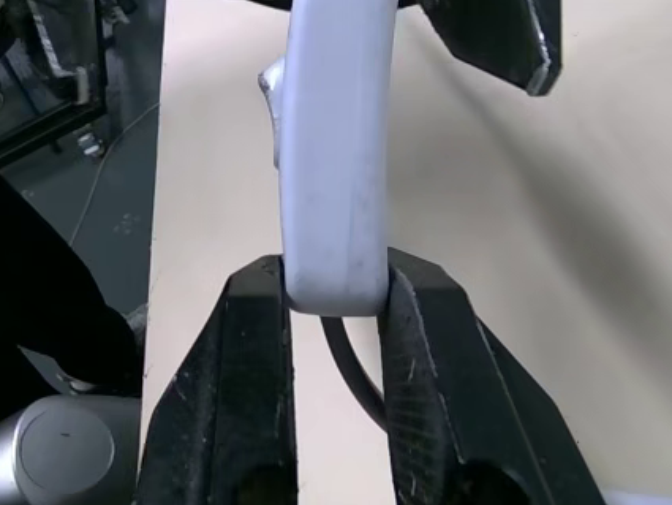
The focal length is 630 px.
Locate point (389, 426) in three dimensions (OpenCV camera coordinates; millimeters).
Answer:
(7, 22, 83)

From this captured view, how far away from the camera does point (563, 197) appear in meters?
0.223

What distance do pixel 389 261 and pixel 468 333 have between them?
1.8cm

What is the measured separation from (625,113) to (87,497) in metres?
0.345

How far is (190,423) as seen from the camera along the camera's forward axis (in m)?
0.064

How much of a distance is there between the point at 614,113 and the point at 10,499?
0.372 m

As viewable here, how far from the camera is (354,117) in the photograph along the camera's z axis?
8.5cm

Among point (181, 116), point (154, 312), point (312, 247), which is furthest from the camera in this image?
point (181, 116)

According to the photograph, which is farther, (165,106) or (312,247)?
(165,106)

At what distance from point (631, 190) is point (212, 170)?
0.581ft

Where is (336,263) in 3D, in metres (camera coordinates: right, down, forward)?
(0.000, 0.001, 0.084)

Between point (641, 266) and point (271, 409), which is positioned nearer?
point (271, 409)

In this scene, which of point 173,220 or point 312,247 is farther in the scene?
point 173,220

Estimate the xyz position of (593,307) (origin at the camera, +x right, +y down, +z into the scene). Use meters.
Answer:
(0.077, 0.016, 0.198)

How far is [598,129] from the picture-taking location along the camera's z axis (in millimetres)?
236

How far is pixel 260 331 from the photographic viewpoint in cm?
7.3

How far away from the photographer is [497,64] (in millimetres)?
109

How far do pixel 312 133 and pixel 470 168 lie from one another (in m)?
0.167

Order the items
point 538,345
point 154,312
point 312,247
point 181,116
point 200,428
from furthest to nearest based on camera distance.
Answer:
point 181,116 > point 154,312 > point 538,345 > point 312,247 > point 200,428

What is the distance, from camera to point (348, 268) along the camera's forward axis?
0.276 feet

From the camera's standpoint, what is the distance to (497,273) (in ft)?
0.703

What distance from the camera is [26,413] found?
15.07 inches
